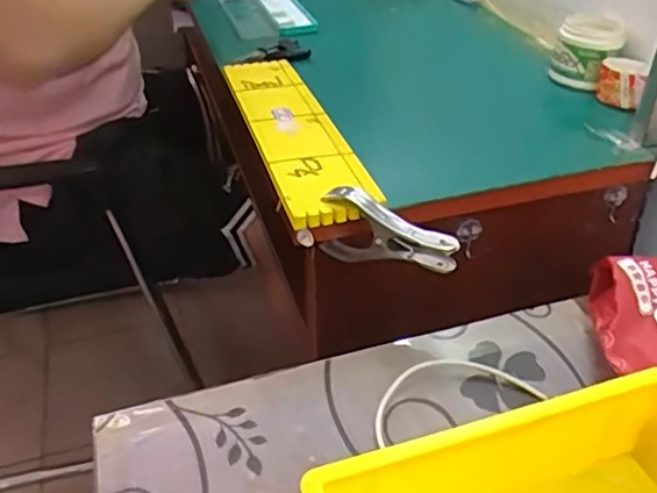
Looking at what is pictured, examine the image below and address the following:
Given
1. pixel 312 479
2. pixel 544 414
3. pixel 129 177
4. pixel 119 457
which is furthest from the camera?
pixel 129 177

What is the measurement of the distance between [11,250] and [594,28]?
82.9cm

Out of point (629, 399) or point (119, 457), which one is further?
point (119, 457)

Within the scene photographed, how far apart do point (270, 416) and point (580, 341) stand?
0.254 metres

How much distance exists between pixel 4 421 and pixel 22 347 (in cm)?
18.5

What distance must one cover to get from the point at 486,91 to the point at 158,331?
104.3cm

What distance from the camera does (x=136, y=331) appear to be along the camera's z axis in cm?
157.1

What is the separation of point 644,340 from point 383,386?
190 mm

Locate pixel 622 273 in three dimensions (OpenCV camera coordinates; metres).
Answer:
(0.220, 0.020, 0.482)

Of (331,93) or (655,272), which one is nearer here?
(655,272)

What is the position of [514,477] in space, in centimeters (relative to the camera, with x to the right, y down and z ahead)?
(11.3, 14.0, 39.4)

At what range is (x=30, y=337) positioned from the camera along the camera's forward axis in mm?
1518

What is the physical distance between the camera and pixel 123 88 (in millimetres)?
951

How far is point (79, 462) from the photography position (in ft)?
3.994

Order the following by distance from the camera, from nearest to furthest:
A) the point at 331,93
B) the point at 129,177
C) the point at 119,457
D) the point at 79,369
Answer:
1. the point at 119,457
2. the point at 331,93
3. the point at 129,177
4. the point at 79,369

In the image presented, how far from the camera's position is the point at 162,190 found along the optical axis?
3.101ft

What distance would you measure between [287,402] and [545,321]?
8.82 inches

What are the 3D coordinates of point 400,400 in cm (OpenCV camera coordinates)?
(5.3, 11.3, 47.4)

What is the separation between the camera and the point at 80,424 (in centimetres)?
157.5

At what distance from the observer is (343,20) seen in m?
0.900

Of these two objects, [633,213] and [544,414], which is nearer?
[544,414]

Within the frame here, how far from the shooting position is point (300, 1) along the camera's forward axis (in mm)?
949

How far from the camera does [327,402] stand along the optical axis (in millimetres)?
462
